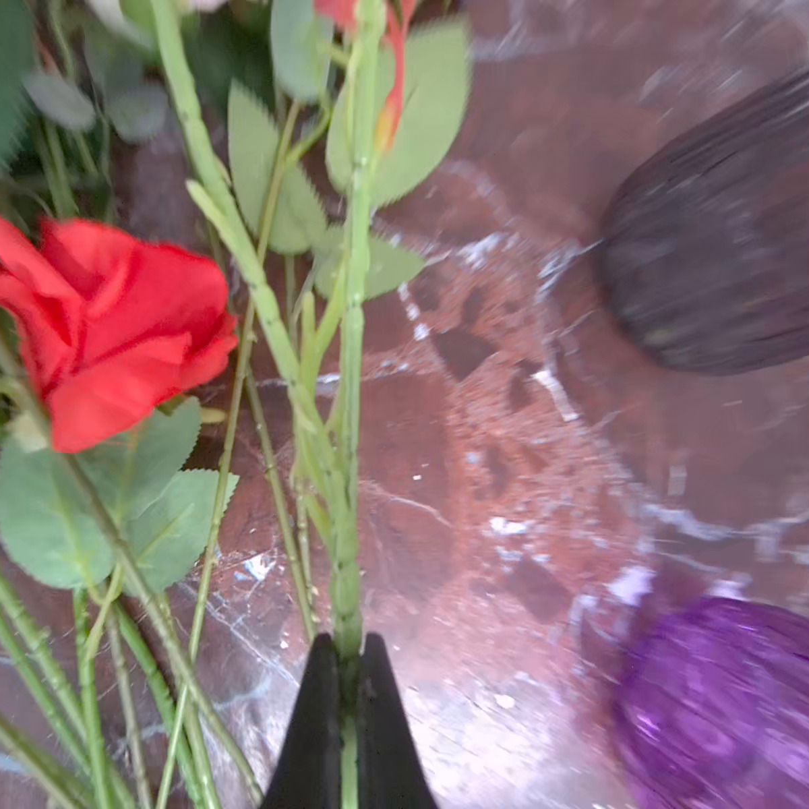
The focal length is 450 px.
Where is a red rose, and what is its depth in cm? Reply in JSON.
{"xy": [118, 305], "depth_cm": 12.8}
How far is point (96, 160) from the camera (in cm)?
17.9
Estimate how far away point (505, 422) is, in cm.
21.2
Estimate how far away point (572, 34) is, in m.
0.230
